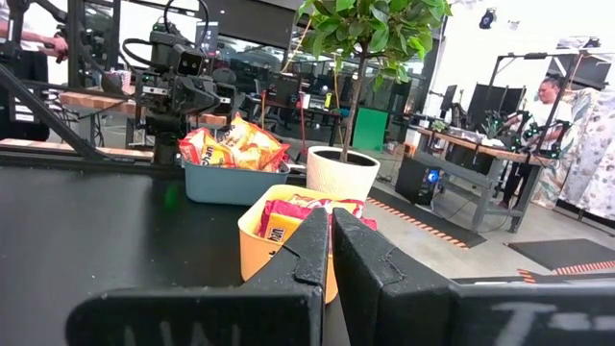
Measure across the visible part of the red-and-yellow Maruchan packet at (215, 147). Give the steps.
True size ≈ 4.6 cm
Edges: (203, 146), (230, 150)
Size in the image = √((230 - 203)² + (150 - 146)²) = 27 px
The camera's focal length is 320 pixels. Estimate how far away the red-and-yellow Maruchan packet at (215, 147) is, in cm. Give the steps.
Depth = focal length × true size / size in the image = 320 × 4.6 / 27 = 54.5 cm
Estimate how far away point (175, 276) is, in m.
0.377
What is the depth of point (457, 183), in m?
3.560
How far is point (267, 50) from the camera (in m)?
4.096
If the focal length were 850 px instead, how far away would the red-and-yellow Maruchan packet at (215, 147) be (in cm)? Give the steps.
Depth = focal length × true size / size in the image = 850 × 4.6 / 27 = 144.8 cm
